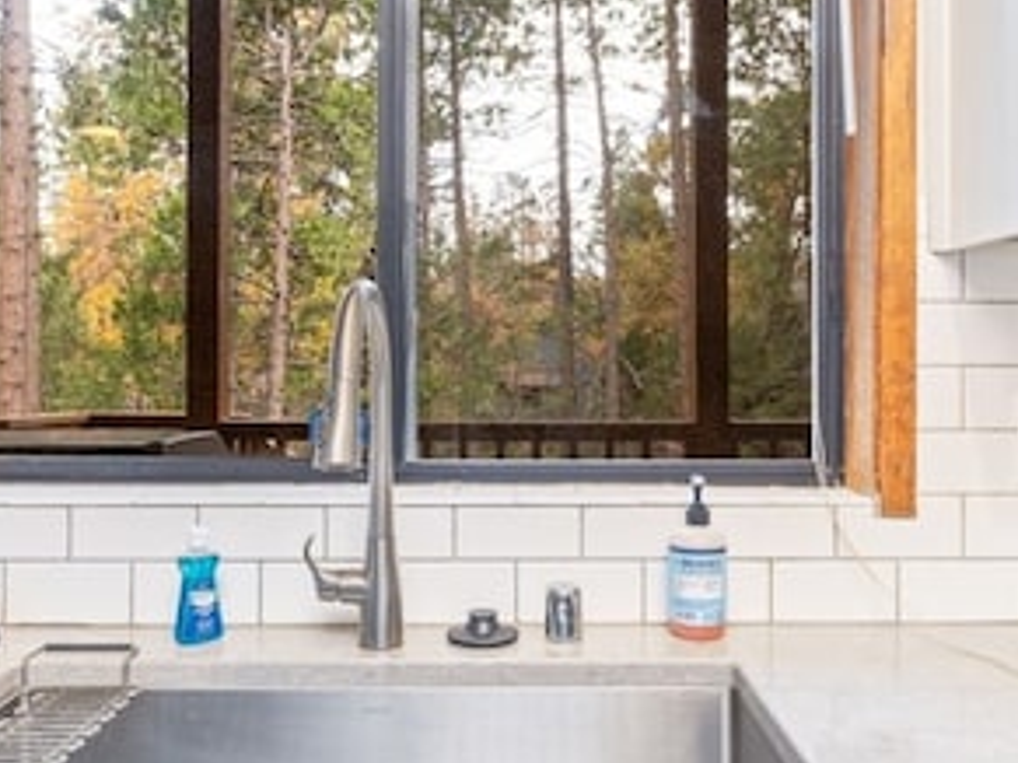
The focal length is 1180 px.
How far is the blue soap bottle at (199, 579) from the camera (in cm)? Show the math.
Endpoints: (199, 524), (199, 647)
True span ≈ 14.0 cm
Span in pixels = 647 − 524 = 123 px
Distance = focal length × true span ÷ span in pixels = 1180 × 14.0 ÷ 123 = 134.3 cm
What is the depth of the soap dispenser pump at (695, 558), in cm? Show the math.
Endpoints: (696, 474), (696, 642)
True span ≈ 19.3 cm
Span in pixels = 642 − 474 = 168 px
Distance = focal length × true span ÷ span in pixels = 1180 × 19.3 ÷ 168 = 135.6 cm
